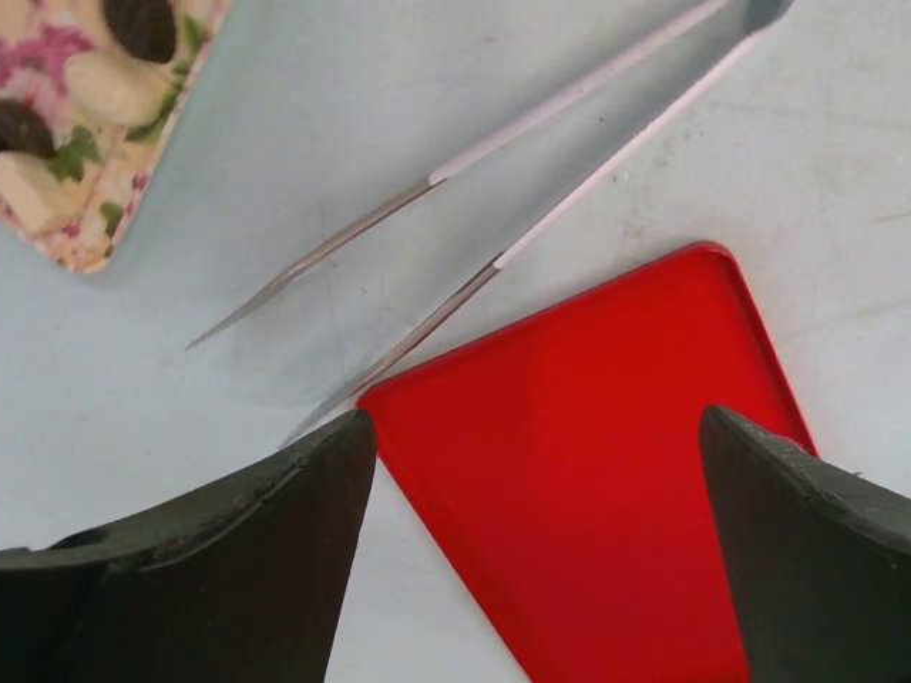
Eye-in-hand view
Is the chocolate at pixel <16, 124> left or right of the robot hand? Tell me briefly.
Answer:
The answer is left.
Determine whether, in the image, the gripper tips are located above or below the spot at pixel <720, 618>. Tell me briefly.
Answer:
The gripper tips appear above the spot at pixel <720, 618> in the image.
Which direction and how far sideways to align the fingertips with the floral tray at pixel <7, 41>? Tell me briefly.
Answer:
Maybe 239 millimeters to the left.
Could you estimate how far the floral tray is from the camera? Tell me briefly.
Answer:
The floral tray sits about 275 millimeters away.
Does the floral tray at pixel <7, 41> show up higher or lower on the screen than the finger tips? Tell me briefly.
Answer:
In the image, the floral tray at pixel <7, 41> appears higher than the finger tips.
